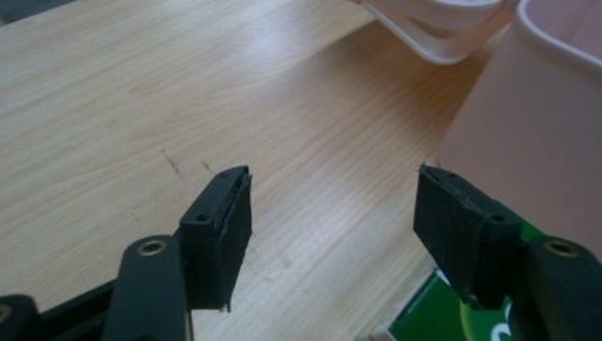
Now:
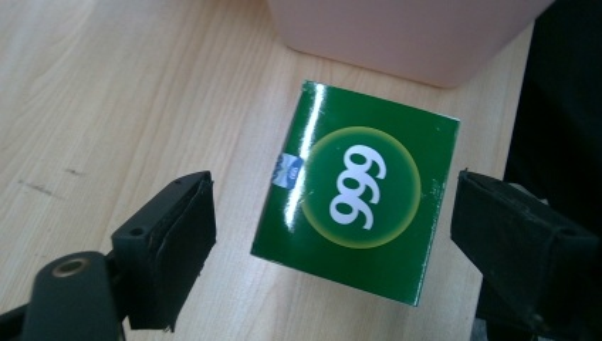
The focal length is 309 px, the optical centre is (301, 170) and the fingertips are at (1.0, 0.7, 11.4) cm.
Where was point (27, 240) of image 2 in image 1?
[134, 198]
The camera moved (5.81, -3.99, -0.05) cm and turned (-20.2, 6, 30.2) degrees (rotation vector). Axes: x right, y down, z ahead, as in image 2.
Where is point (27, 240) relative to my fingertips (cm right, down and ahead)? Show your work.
Match in image 1: (134, 198)
Lens distortion: small
With the camera's turn undone = (134, 198) rotated by (20.2, -6, -30.2) degrees = (105, 185)
Disparity in x = 105 - 27 = 78 px
Pixels from centre = 105 - 301 = -196 px
Depth = (focal length * move right - pixels from centre * move ahead) / disparity = (309 * 5.81 - (-196) * (-0.05)) / 78 = (1795.29 - 9.8) / 78 = 1785.49 / 78 = 22.9 cm
Right of the camera ≈ -20.5 cm
Down from the camera ≈ 5.2 cm
Offset = (right, down, depth) - fingertips = (-20.5, 5.2, 22.9) - (1.0, 0.7, 11.4) = (-21.5, 4.5, 11.5) cm
Between the fingers? no
